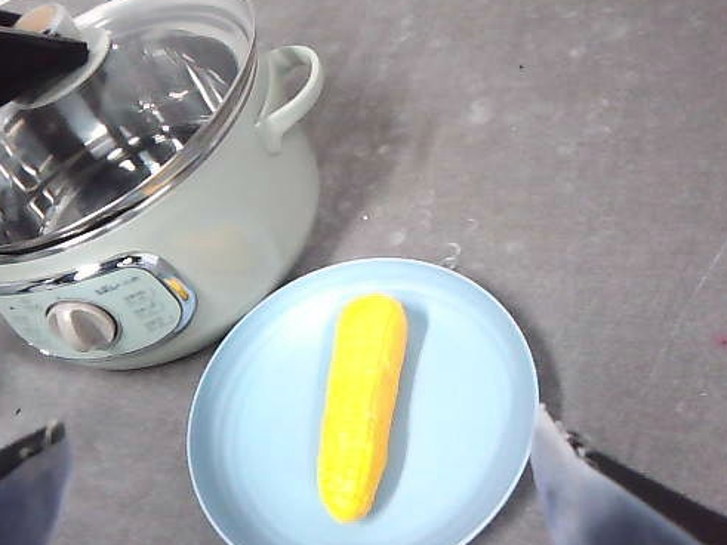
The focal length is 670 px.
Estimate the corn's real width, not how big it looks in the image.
39 millimetres
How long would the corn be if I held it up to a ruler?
129 millimetres
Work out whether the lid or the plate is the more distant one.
the lid
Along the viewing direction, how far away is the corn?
349 millimetres
